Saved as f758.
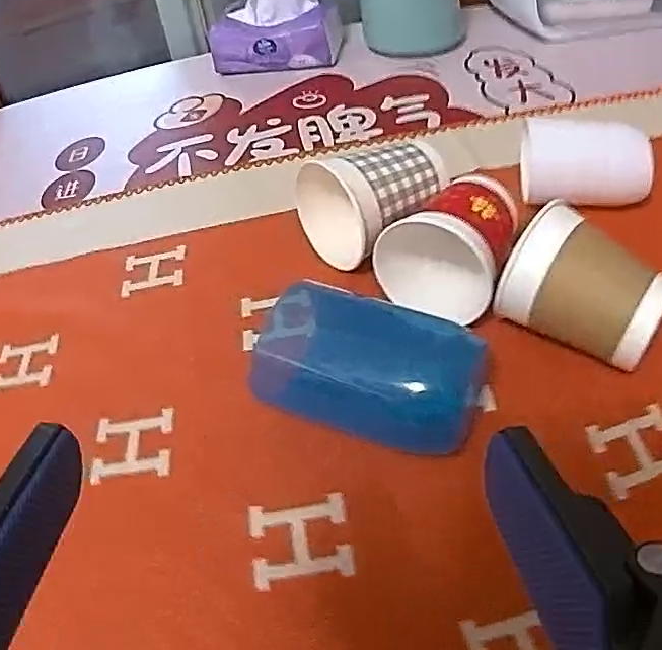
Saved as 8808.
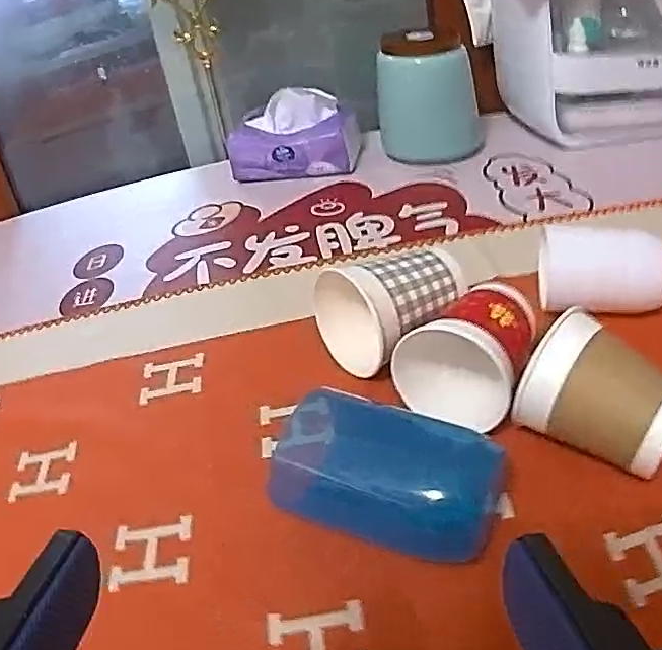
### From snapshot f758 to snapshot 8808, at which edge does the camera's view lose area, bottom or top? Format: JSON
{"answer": "bottom"}

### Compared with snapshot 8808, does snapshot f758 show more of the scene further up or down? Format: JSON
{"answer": "down"}

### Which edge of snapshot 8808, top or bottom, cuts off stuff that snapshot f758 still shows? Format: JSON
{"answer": "bottom"}

